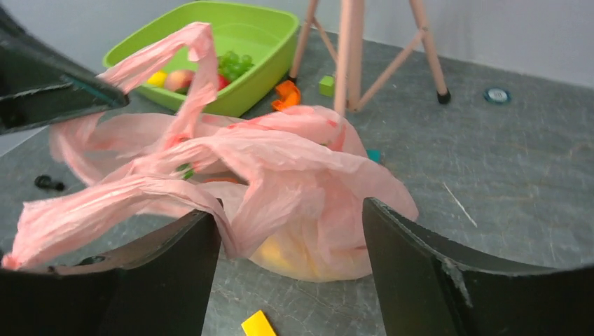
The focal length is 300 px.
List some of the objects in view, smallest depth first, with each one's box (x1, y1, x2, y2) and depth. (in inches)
- black plastic part: [0, 6, 129, 135], 8.4 in
- pink tripod: [289, 0, 451, 115], 13.0 in
- teal block: [366, 150, 382, 164], 16.3 in
- black plastic part: [34, 175, 65, 192], 19.1 in
- peach: [163, 69, 195, 94], 20.0 in
- green grape bunch: [218, 50, 254, 83], 20.3 in
- green cube: [319, 76, 335, 97], 20.9 in
- orange plastic object: [272, 80, 301, 111], 21.4 in
- yellow lemon: [146, 71, 167, 88], 22.4 in
- green plastic basin: [103, 1, 300, 117], 24.7 in

